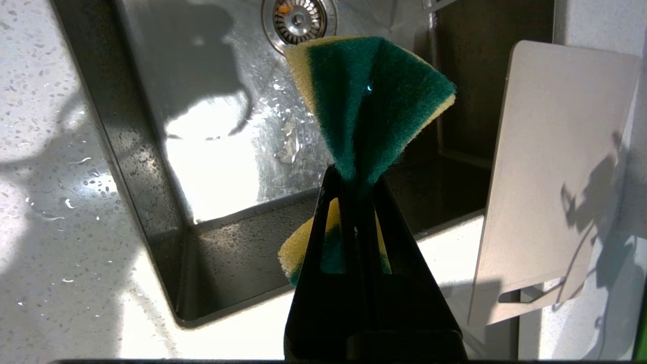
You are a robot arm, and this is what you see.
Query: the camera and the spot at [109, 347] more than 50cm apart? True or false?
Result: false
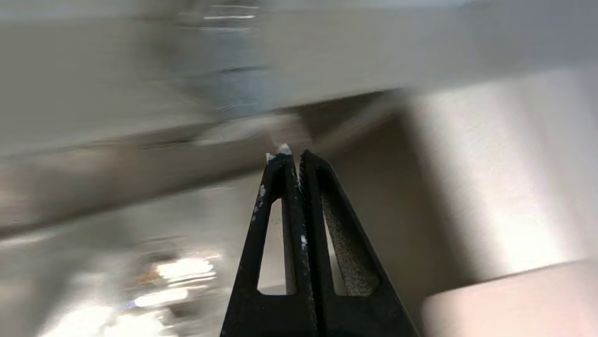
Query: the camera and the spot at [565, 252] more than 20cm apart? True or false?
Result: true
